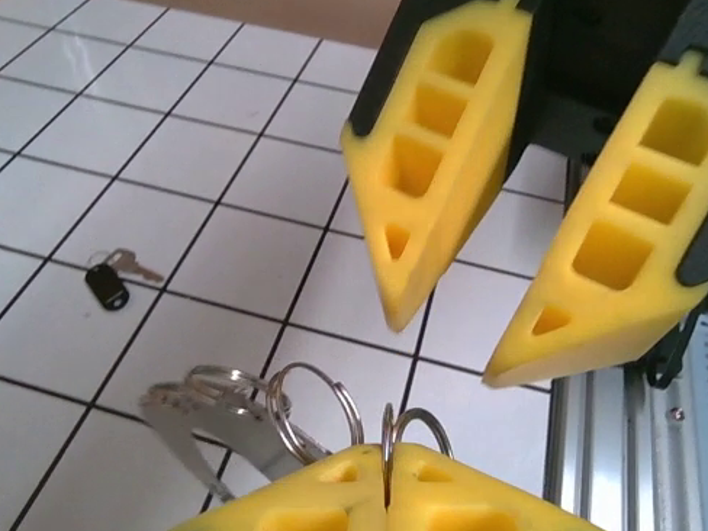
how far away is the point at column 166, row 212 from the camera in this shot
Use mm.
I'd say 497mm.

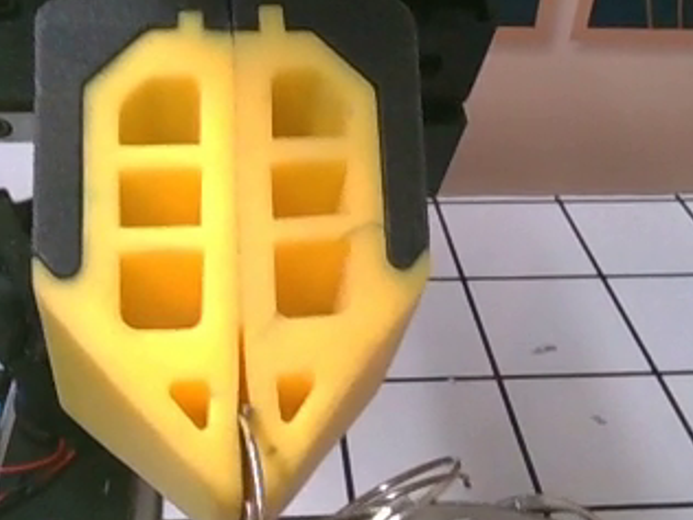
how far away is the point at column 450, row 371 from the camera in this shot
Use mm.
I'd say 536mm.

